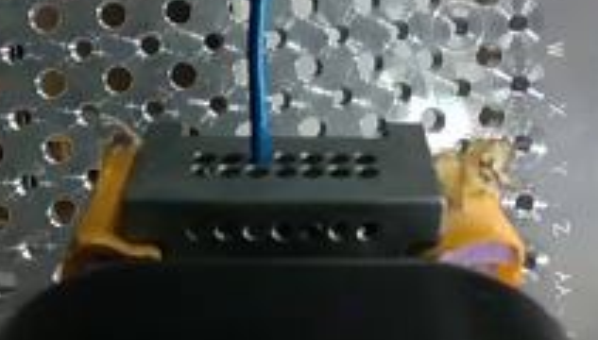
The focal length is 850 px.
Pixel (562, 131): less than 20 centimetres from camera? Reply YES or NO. NO.
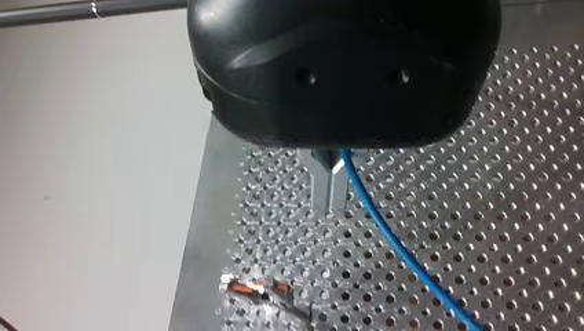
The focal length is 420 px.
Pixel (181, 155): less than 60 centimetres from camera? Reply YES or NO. NO.
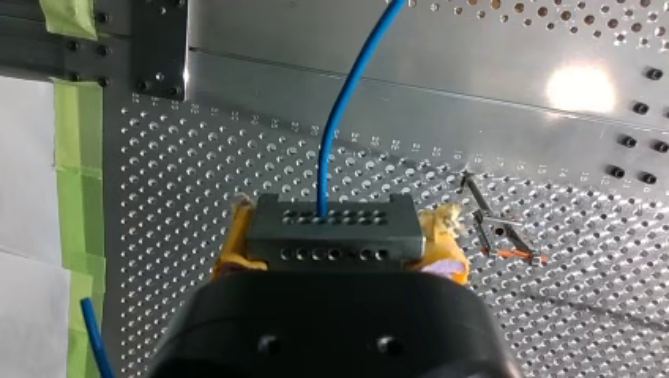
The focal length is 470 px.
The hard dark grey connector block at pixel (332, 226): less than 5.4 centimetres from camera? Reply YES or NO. NO.
